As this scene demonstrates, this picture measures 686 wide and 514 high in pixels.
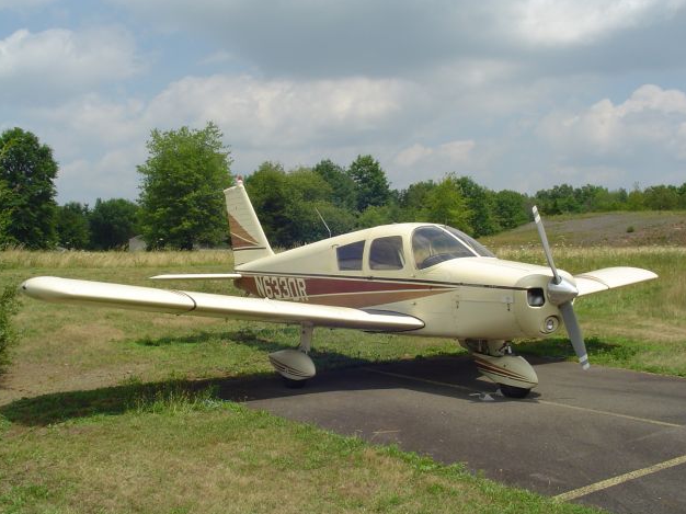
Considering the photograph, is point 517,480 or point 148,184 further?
point 148,184

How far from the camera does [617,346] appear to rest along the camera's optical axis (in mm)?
11331

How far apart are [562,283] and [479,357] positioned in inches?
58.6

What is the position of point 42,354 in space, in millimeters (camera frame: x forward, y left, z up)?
(10623, 5020, -1628)

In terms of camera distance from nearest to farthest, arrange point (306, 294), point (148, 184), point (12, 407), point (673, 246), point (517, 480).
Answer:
point (517, 480) → point (12, 407) → point (306, 294) → point (673, 246) → point (148, 184)

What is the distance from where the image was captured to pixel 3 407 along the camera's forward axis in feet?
25.3

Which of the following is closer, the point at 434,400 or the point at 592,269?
the point at 434,400

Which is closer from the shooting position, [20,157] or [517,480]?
[517,480]

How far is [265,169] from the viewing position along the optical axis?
64050 millimetres

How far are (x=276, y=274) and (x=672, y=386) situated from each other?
6372 mm

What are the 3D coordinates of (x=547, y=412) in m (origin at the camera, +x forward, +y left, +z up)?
(7.19, -2.32, -1.76)

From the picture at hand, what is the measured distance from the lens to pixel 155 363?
10.3 meters

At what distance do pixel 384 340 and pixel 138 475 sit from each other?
7627 millimetres

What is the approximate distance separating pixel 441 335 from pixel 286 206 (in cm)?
4623

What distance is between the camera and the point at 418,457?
5.63 metres

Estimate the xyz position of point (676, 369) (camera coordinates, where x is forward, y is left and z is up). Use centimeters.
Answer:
(952, -501, -169)

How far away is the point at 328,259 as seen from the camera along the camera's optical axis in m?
10.1

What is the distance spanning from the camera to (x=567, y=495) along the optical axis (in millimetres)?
4786

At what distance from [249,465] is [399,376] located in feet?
14.3

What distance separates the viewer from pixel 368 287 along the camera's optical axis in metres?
9.40

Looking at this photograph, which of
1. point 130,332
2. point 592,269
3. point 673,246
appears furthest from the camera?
point 673,246

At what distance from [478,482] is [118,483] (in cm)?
287

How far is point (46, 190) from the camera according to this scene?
60551 mm
